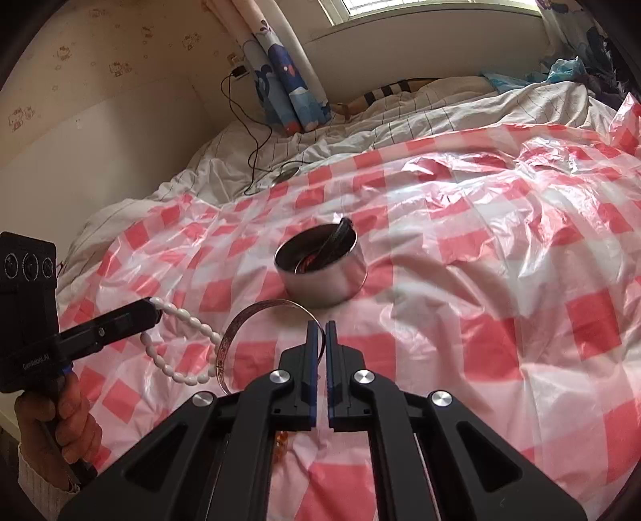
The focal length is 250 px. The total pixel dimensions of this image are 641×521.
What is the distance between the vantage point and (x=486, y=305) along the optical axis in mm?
164

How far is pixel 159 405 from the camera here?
231 millimetres

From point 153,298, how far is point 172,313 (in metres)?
0.016

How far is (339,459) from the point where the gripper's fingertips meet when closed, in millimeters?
97

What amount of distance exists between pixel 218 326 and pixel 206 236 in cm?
31.6

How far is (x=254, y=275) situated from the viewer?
0.335m

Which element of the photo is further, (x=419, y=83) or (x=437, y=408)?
(x=419, y=83)

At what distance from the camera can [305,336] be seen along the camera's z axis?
230 millimetres

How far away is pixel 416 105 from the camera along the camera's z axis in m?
0.617

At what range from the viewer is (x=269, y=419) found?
0.061m

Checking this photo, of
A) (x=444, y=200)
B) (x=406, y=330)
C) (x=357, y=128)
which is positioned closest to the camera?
(x=406, y=330)

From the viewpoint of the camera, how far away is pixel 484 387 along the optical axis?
0.121 m

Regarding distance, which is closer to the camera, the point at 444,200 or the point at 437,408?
the point at 437,408

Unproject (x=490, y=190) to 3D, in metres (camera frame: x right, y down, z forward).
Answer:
(0.236, -0.109, 0.272)

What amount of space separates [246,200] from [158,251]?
0.270 meters

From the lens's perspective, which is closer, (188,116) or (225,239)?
(225,239)

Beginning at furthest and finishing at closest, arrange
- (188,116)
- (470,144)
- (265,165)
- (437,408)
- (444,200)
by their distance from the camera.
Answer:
(188,116) → (265,165) → (470,144) → (444,200) → (437,408)

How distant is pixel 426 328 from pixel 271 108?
97.3 cm

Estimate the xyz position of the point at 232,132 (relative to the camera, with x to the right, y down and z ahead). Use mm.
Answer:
(-336, -515, 787)

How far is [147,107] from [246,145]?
0.554m

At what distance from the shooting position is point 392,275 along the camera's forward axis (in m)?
0.248

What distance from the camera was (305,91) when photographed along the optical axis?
2.400 ft

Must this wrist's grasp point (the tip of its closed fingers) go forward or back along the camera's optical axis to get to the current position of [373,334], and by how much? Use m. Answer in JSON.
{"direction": "forward", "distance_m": 0.072}

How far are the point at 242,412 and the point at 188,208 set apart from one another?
648mm

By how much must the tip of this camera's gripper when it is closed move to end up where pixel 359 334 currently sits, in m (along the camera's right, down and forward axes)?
(0.031, 0.021, 0.077)

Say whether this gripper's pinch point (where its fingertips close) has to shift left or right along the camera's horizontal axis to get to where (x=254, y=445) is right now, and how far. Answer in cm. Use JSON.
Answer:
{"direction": "left", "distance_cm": 1.8}

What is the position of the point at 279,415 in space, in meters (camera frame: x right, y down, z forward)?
(-0.013, 0.045, 0.065)
